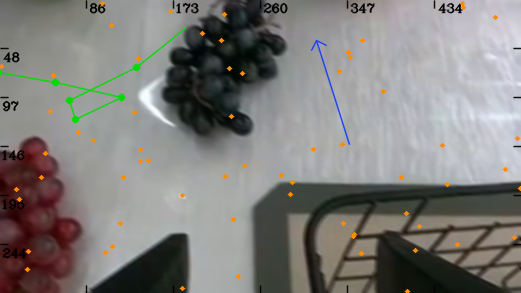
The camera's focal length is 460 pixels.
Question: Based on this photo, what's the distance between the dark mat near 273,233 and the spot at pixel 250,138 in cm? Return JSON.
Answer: {"answer_cm": 8}

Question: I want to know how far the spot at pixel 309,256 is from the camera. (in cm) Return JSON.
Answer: {"answer_cm": 19}

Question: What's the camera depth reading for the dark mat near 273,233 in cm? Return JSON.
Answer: {"answer_cm": 32}

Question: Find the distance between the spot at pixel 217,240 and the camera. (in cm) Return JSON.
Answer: {"answer_cm": 32}

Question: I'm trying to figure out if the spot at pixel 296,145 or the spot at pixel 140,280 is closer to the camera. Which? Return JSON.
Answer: {"answer": "spot at pixel 140,280"}

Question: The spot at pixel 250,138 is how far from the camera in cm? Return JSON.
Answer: {"answer_cm": 36}

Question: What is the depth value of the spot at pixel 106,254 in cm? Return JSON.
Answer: {"answer_cm": 31}

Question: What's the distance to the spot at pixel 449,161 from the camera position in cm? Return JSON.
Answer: {"answer_cm": 37}

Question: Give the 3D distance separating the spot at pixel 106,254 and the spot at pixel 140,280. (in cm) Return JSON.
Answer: {"answer_cm": 25}

